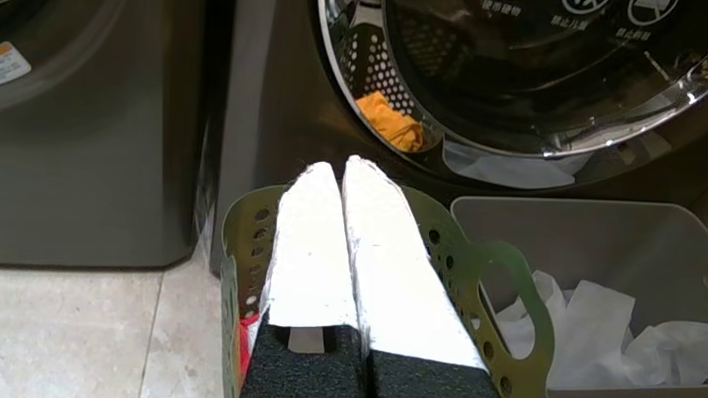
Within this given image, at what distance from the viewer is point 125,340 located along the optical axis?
2.545 feet

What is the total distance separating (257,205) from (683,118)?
50.6cm

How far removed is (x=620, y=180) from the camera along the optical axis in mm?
763

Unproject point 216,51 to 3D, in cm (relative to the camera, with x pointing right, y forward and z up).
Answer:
(-16.8, 66.5, 18.1)

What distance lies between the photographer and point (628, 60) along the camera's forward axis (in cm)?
65.9

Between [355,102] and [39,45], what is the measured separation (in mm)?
371

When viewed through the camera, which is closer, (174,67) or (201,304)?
(174,67)

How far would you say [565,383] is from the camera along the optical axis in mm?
697

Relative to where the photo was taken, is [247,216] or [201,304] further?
[201,304]

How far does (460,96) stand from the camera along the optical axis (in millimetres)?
678

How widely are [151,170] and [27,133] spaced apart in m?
0.16

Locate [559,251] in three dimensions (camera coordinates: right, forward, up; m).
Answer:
(0.291, 0.826, -0.075)

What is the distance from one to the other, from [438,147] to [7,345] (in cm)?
64.3

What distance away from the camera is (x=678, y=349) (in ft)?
2.38

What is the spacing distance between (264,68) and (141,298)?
0.43 metres

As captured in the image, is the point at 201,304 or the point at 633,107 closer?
the point at 633,107

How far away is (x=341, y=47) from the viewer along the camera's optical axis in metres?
0.60

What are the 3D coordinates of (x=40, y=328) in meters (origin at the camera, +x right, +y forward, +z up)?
(-0.450, 0.751, -0.187)

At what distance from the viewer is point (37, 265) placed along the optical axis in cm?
82.1

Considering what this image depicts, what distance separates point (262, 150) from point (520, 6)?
336mm

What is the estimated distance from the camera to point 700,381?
2.379 feet
